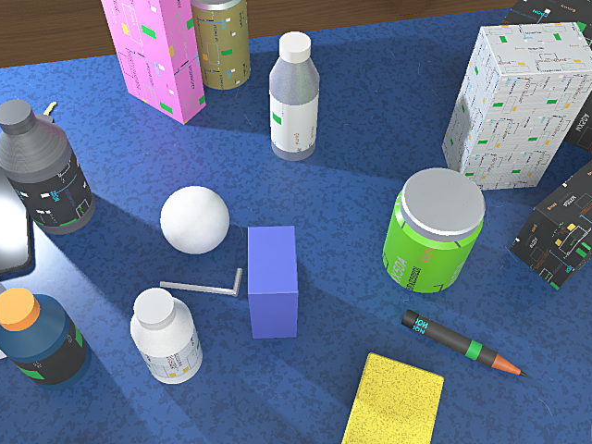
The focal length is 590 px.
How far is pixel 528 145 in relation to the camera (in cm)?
59.5

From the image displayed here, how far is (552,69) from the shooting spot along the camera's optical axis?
0.516 metres

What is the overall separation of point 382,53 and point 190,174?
0.309m

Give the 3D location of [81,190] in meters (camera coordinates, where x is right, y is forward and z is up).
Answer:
(-0.213, 0.591, 0.032)

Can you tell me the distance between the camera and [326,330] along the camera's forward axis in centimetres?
55.7

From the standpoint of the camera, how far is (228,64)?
69.7 cm

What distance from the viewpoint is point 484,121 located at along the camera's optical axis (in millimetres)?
559

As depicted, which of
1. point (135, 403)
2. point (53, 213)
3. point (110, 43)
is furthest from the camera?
point (110, 43)

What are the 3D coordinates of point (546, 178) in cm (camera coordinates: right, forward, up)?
(28.0, 66.4, 4.9)

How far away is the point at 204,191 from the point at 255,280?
12.7 centimetres

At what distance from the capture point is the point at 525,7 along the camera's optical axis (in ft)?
2.248

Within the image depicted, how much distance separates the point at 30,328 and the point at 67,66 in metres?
0.421

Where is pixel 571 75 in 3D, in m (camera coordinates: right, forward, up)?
(0.241, 0.519, 0.128)

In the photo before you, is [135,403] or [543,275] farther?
[543,275]

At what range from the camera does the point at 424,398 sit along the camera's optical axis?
488 millimetres

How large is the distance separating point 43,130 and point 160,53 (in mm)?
156

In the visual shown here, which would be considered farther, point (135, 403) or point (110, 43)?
point (110, 43)

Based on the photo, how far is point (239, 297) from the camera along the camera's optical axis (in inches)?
22.64

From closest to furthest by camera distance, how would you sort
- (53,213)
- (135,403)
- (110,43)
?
(135,403)
(53,213)
(110,43)

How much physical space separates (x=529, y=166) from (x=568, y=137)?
4.04 inches

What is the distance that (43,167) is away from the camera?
0.532 meters

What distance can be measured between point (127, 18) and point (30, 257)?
0.262 m
